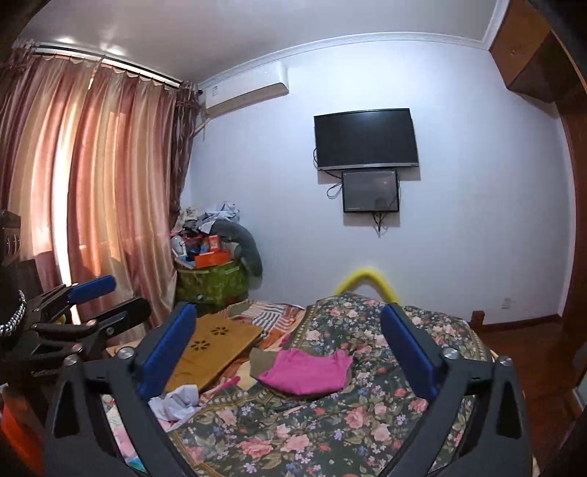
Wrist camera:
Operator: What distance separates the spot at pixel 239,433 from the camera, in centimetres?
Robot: Estimated at 38.6 cm.
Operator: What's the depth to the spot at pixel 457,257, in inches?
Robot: Its depth is about 52.6 in.
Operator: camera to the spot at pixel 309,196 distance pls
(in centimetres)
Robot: Approximately 174.5 cm.
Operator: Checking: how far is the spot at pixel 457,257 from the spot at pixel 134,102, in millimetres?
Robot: They're about 2951 mm apart.
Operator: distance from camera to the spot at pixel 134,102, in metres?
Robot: Close to 1.378 m.
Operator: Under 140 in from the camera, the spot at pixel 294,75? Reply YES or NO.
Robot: YES
